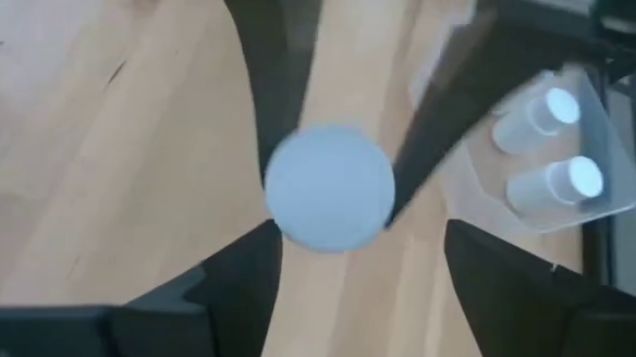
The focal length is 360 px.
> How far would the fingers have to move in a straight line to touch the basket at <615, 169> (inches)? Digits only.
12.5
